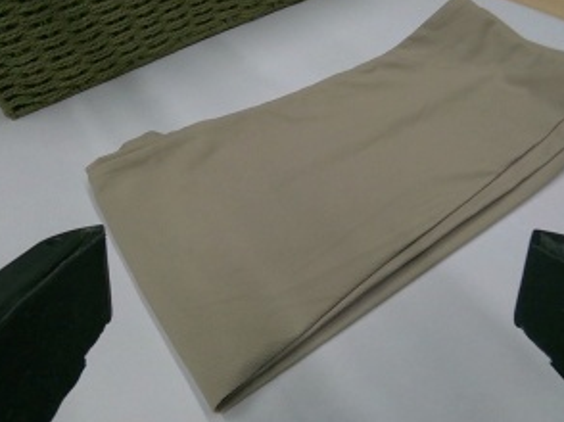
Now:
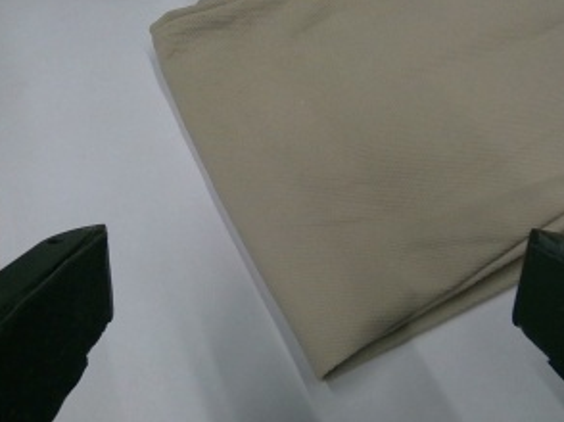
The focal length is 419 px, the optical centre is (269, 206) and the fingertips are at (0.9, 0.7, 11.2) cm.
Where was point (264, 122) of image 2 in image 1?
[174, 233]
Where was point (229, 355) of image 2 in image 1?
[151, 407]
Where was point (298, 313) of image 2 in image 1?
[198, 367]
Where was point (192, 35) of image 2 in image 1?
[118, 173]
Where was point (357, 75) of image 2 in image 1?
[238, 192]
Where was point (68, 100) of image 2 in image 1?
[22, 230]
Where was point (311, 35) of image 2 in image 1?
[205, 165]
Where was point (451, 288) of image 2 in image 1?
[299, 336]
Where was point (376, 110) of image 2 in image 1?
[253, 215]
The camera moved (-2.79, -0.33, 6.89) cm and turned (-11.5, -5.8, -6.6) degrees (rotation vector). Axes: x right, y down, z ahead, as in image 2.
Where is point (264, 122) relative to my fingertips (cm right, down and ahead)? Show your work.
Same point in image 1: (174, 233)
Lens distortion: small
With the camera's turn undone = (174, 233) rotated by (11.5, 5.8, 6.6) degrees = (219, 140)
Parallax in x = 219 - 264 = -45 px
Pixels from centre = 219 - 269 = -50 px
Depth = (focal length · move right - pixels from centre · move ahead) / parallax = (419 · (-2.79) - (-50) · 6.89) / (-45) = (-1169.01 - (-344.5)) / (-45) = -824.51 / (-45) = 18.3 cm
Right of the camera = (x - centre x) · depth / focal length = (264 - 269) · 18.3 / 419 = -0.2 cm
Down from the camera = (y - centre y) · depth / focal length = (122 - 206) · 18.3 / 419 = -3.7 cm
Offset = (right, down, depth) - fingertips = (-0.2, -3.7, 18.3) - (0.9, 0.7, 11.2) = (-1.1, -4.4, 7.1) cm
If I closed now, would that point be between the fingertips? no
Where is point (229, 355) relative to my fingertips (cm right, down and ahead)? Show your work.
Same point in image 1: (151, 407)
Lens distortion: small
With the camera's turn undone = (151, 407) rotated by (11.5, 5.8, 6.6) degrees = (186, 297)
Parallax in y = 297 - 355 = -58 px
Pixels from centre = 297 - 206 = 91 px
Depth = (focal length · move down - pixels from centre · move ahead) / parallax = (419 · (-0.33) - 91 · 6.89) / (-58) = (-138.27 - 626.99) / (-58) = -765.26 / (-58) = 13.2 cm
Right of the camera = (x - centre x) · depth / focal length = (229 - 269) · 13.2 / 419 = -1.3 cm
Down from the camera = (y - centre y) · depth / focal length = (355 - 206) · 13.2 / 419 = 4.7 cm
Offset = (right, down, depth) - fingertips = (-1.3, 4.7, 13.2) - (0.9, 0.7, 11.2) = (-2.2, 4.0, 2.0) cm
If I closed now, would that point be between the fingertips? no
